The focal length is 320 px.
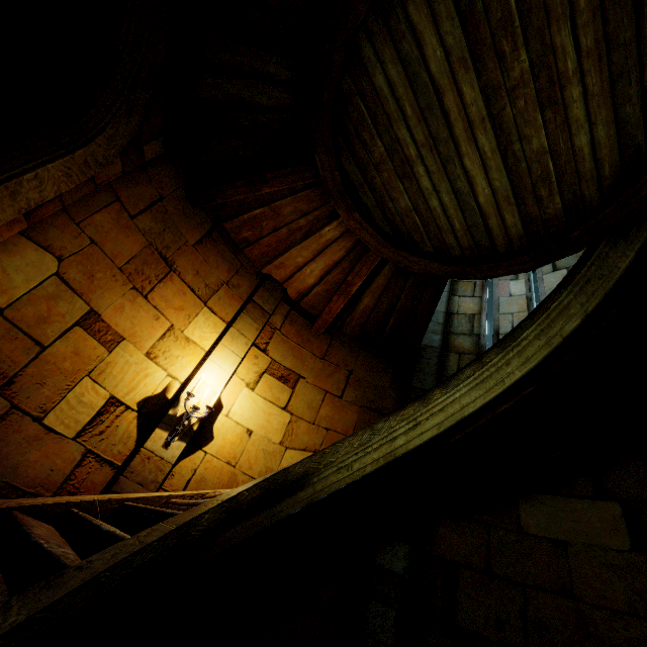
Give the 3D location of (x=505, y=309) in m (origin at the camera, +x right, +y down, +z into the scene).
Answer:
(4.12, -0.31, 7.30)

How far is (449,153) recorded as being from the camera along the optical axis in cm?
372

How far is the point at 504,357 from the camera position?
343 cm

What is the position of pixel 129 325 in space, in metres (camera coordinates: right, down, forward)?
(-2.69, 0.02, 4.50)

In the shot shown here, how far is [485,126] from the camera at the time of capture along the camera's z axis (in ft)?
11.3

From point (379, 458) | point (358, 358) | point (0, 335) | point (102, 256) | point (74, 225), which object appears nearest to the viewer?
point (379, 458)

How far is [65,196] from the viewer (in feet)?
12.3

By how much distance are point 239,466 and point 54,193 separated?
418cm

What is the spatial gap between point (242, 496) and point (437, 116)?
13.5 feet

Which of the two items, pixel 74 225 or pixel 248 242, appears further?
pixel 248 242

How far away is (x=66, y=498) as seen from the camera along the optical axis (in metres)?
3.40

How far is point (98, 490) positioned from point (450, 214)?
553cm

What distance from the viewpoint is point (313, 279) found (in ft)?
20.5

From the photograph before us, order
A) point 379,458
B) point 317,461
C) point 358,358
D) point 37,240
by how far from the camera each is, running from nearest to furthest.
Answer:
point 317,461
point 379,458
point 37,240
point 358,358

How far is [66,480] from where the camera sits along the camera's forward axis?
3695 millimetres

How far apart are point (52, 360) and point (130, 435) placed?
1307 millimetres

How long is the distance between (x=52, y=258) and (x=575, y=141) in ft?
19.0

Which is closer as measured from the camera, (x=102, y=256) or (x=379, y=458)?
(x=379, y=458)

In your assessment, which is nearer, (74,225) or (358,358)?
(74,225)

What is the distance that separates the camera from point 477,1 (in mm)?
2832

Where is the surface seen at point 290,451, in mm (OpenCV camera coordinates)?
(-540, 2102, 5316)

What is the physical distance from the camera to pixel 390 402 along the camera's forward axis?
6184 millimetres

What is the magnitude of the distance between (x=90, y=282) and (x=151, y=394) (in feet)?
5.49
